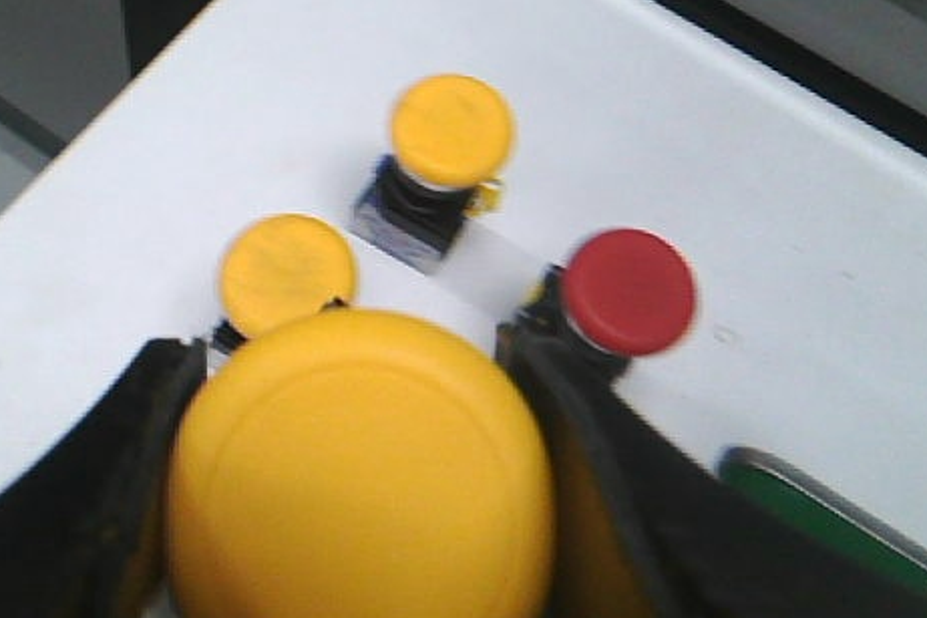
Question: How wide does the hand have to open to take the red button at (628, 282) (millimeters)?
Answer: Best guess: 36 mm.

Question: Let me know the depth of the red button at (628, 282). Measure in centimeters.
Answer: Looks like 27.1 cm.

